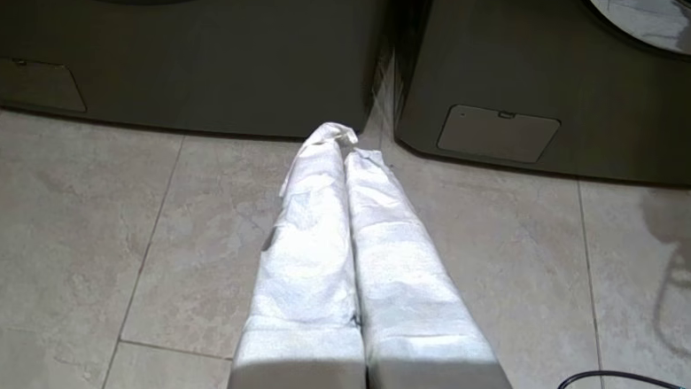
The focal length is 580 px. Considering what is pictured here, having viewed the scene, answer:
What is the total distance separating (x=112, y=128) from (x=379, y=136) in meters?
0.478

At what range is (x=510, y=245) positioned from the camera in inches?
36.95

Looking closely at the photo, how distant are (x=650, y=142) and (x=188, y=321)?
74.5cm

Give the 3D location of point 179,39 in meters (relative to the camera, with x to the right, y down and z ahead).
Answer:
(-0.238, -0.221, 0.793)

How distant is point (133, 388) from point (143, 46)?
1.594ft

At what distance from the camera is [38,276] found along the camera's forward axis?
83.0 centimetres

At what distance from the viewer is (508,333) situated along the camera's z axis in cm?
86.1

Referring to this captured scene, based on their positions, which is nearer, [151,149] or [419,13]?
[419,13]

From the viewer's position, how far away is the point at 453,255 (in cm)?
92.2

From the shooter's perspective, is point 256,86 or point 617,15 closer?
point 617,15

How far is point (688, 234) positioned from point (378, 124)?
0.535 metres

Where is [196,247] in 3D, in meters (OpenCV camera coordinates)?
(-0.238, 0.084, 0.886)

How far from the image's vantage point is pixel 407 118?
3.120ft

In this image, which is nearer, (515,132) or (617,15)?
(617,15)

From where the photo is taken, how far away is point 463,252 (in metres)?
0.925

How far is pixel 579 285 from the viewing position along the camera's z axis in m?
0.912

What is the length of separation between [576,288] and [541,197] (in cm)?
16.4

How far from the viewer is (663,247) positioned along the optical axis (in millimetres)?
962

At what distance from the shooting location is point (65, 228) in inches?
34.50

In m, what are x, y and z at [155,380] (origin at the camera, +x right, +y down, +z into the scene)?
(-0.266, 0.259, 0.774)

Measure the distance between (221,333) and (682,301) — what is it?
27.32 inches
